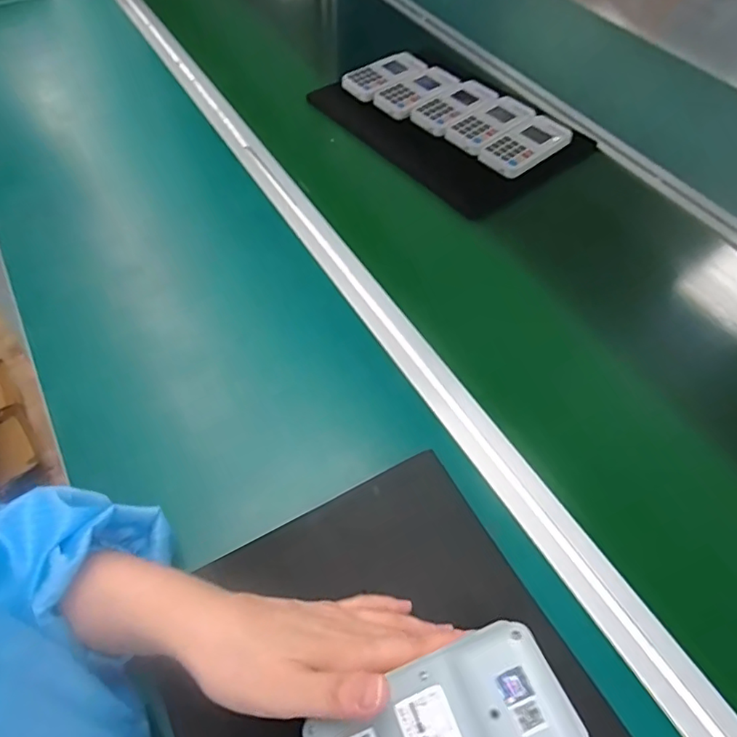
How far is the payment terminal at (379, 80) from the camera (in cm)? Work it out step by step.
Opposite edges: (346, 91), (421, 60)
Actual span: about 12.3 cm
Span in pixels = sqrt((421 - 346)^2 + (91 - 60)^2) = 81 px
Focal length: about 530 px
Depth = focal length * actual span / span in pixels = 530 * 12.3 / 81 = 80.5 cm
